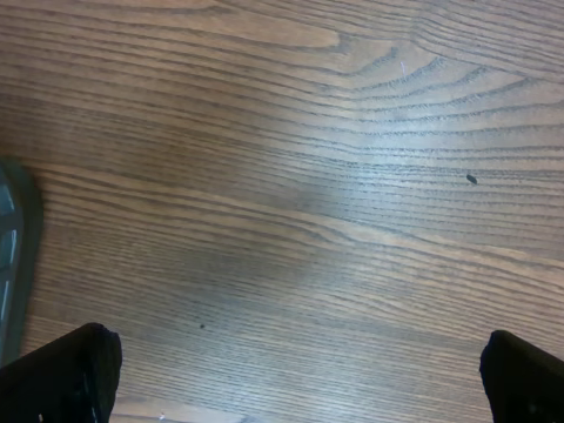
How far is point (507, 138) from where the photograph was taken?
0.257m

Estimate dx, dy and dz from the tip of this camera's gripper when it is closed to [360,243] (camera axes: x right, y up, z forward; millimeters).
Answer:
(52, 11, 174)

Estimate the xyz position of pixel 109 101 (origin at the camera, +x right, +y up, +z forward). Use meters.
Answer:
(-0.114, 0.073, 0.258)

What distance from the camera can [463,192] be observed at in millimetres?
263

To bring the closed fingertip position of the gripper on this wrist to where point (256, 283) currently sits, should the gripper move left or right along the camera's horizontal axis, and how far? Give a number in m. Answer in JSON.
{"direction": "left", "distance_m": 0.021}

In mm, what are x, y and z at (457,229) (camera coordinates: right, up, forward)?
(126, -13, 267)

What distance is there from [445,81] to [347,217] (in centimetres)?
11.4

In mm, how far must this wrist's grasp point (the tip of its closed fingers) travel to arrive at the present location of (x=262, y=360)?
204

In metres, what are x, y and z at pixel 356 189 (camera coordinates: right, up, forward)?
(0.052, 0.015, 0.264)

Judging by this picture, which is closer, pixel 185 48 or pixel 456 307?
pixel 185 48

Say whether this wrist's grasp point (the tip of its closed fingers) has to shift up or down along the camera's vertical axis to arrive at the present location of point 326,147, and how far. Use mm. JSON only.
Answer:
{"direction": "up", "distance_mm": 78}

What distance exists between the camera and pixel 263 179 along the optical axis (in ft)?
0.866

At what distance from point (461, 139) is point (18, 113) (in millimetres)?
300

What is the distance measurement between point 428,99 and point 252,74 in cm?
12.0

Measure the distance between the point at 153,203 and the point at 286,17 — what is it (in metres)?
0.153

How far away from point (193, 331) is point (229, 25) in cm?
21.4

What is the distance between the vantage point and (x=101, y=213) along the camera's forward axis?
0.269 metres

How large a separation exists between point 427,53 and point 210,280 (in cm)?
21.5

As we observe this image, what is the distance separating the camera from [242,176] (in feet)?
0.866

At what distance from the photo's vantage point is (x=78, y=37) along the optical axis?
0.253 metres

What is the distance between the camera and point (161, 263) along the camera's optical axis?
0.274 m

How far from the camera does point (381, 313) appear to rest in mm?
277

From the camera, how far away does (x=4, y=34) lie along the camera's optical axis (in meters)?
0.253

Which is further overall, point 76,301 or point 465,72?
point 76,301

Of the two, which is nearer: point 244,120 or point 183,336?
point 244,120
